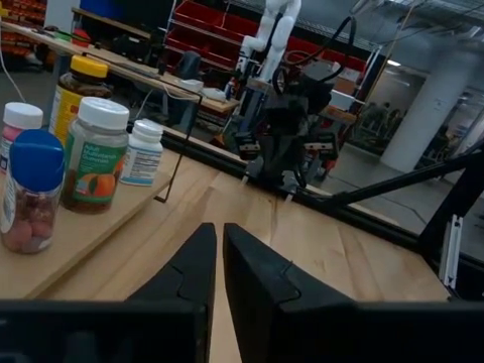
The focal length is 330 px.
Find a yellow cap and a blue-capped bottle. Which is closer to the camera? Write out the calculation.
Yellow cap: pixel (85, 66), depth ≈ 42.2 cm
Blue-capped bottle: pixel (35, 171), depth ≈ 24.5 cm
Compare the depths: 24.5 < 42.2
Closer: blue-capped bottle
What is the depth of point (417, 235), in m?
0.765
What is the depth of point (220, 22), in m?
3.443
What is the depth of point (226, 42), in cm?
343.1
